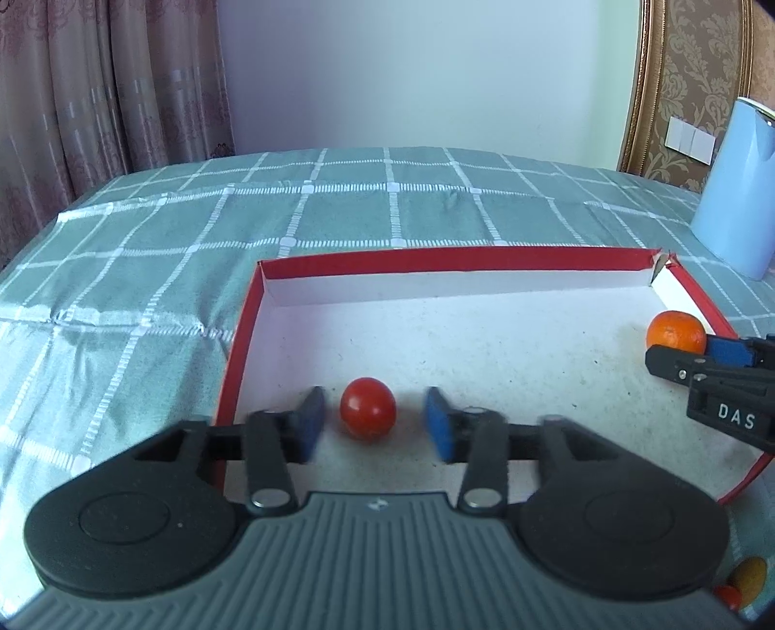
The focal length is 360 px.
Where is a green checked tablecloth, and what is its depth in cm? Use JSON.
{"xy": [339, 208], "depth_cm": 33.4}
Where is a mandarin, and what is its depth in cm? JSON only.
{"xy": [677, 332], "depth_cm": 16.7}
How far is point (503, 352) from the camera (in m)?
0.198
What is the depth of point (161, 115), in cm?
80.8
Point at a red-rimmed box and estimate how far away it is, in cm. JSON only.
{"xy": [451, 257], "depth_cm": 22.2}
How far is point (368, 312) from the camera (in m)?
0.221
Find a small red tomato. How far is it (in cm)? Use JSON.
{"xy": [367, 407], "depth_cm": 14.0}
